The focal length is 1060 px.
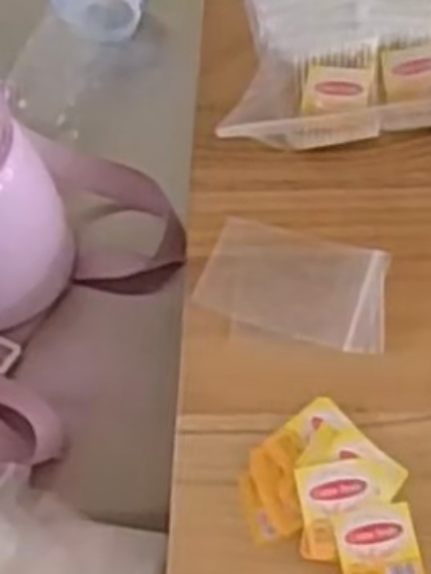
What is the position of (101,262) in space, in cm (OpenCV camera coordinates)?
(-7.6, -1.6, 71.0)

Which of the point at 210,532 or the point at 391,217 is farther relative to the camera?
the point at 391,217

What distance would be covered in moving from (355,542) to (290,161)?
248 millimetres

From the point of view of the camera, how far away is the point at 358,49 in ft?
1.98

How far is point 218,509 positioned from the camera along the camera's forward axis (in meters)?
0.54

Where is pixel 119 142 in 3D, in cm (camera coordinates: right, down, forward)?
(-7.1, -10.8, 79.3)

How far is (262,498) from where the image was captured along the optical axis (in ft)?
1.75

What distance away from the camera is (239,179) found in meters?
0.65

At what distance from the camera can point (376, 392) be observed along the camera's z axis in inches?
22.33

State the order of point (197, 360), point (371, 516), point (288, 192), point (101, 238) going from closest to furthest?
point (371, 516), point (197, 360), point (288, 192), point (101, 238)

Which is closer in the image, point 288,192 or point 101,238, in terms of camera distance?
point 288,192

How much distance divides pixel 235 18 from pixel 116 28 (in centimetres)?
10.3

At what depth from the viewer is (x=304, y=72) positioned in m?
0.61

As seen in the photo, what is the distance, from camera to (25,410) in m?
0.61

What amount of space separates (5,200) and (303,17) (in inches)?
7.90

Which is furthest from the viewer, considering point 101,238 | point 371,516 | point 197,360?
point 101,238

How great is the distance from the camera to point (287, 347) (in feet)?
1.91

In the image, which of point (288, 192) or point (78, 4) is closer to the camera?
point (288, 192)

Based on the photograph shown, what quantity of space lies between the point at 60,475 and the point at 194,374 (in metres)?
0.12

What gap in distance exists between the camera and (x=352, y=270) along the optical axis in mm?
599

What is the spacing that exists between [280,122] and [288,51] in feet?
0.16

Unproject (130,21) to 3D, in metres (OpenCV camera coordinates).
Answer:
(-0.061, -0.190, 0.764)

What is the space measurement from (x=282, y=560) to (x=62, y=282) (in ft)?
0.81
